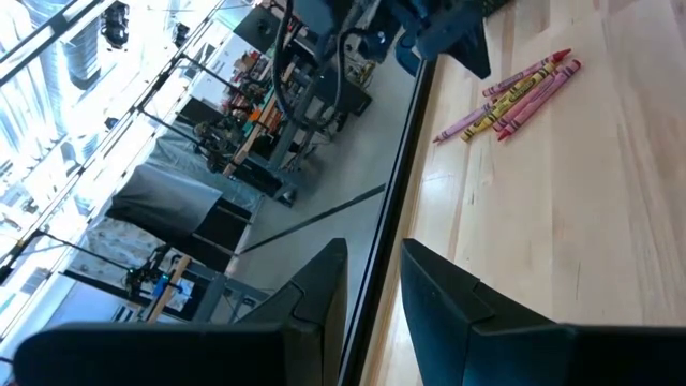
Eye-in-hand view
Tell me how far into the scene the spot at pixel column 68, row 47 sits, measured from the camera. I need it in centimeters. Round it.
316 cm
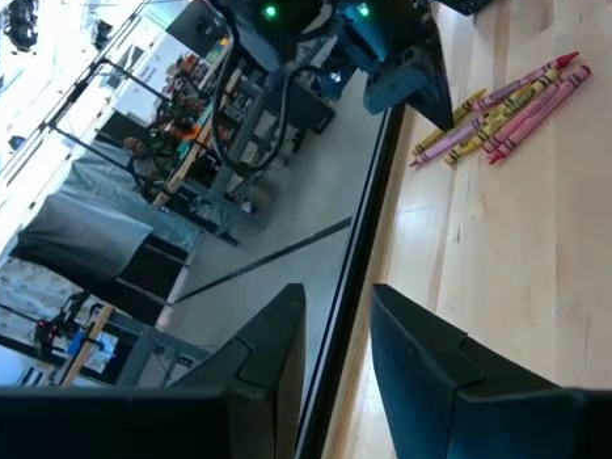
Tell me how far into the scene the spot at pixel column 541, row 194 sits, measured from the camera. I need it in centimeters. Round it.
29 cm
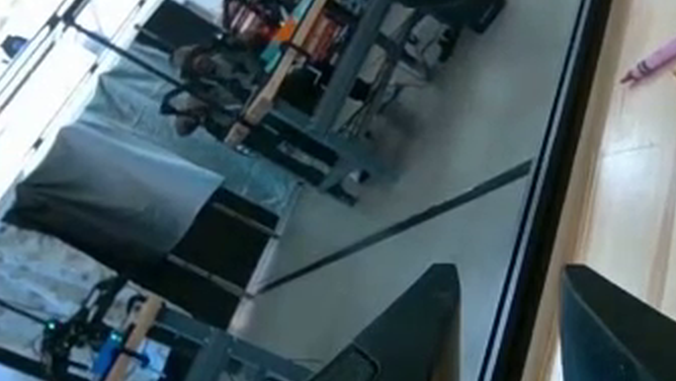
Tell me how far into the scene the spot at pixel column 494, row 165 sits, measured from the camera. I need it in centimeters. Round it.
267 cm
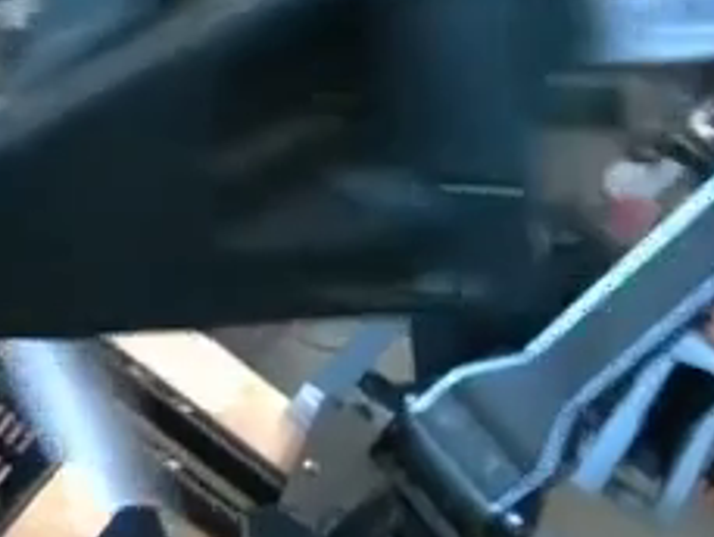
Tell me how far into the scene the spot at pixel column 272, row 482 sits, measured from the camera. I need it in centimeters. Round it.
62 cm
